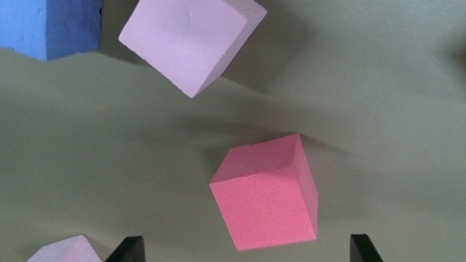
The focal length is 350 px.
1. Moving the pale purple foam cube at (67, 261) the least distance sideways to touch a side border, which border, left or right, would it touch?
left
2. Treating the picture as a map oriented with north at the top, which is further south: the pink block at (264, 189) or the pale purple foam cube at (67, 261)?
the pale purple foam cube
3. If a robot misplaced the pink block at (264, 189) onto the pale purple foam cube at (67, 261)'s location, which direction in the image fixes it, left or right?
right
